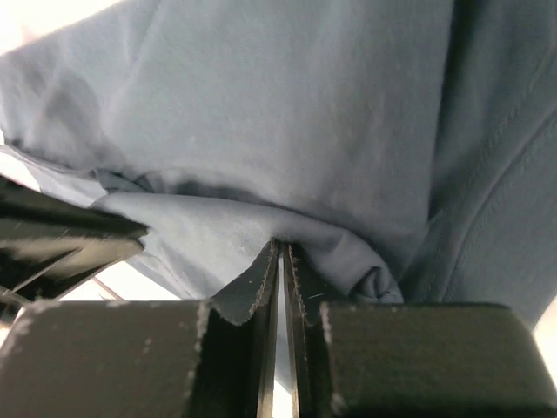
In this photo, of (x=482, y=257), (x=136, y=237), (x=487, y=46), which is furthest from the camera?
(x=136, y=237)

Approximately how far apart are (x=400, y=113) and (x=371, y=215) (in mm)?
43

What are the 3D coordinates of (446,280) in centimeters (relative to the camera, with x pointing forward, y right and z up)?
(13.5, 6.3, -2.5)

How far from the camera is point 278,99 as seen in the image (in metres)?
0.138

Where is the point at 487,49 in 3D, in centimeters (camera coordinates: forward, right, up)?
(9.0, 5.4, 4.7)

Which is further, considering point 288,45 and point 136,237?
point 136,237

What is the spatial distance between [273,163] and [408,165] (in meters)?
0.061

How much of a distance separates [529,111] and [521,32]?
2.2 centimetres

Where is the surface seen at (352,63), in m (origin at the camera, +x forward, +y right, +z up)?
(0.112, 0.021, 0.053)

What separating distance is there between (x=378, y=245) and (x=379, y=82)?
2.65 inches

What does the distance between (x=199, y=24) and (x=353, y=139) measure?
8.9 cm

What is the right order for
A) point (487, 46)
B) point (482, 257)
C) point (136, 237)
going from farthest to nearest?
point (136, 237), point (482, 257), point (487, 46)

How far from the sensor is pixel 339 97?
0.121 m

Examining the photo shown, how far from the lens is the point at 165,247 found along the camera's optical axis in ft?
0.799

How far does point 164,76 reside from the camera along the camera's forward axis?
0.181 meters

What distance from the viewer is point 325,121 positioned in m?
0.130

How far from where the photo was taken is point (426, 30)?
3.73 inches

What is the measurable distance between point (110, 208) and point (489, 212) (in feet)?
0.778

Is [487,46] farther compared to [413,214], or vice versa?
[413,214]

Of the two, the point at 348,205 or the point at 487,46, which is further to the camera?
the point at 348,205

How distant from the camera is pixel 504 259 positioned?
4.64 inches

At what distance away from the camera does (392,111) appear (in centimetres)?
11.5

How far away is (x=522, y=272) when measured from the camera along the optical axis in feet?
0.382
